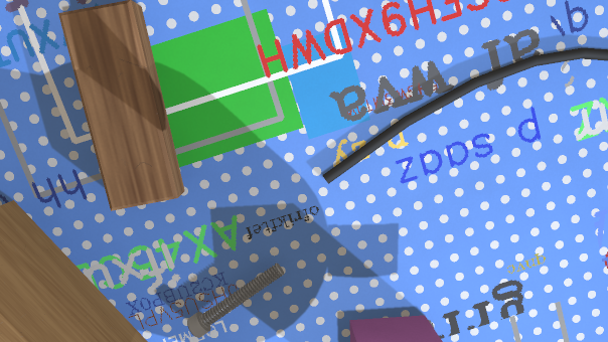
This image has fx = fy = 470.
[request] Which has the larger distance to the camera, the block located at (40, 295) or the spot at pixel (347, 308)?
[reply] The spot at pixel (347, 308)
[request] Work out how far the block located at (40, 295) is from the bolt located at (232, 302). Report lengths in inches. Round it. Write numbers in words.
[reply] Three inches
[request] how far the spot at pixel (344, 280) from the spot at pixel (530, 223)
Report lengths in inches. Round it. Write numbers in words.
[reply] Three inches
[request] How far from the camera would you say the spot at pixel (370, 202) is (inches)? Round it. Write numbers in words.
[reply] Eight inches
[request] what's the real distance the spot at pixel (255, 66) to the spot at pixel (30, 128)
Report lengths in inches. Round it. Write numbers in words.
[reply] Four inches
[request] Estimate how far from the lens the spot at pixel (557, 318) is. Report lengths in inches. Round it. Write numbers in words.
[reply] Eight inches
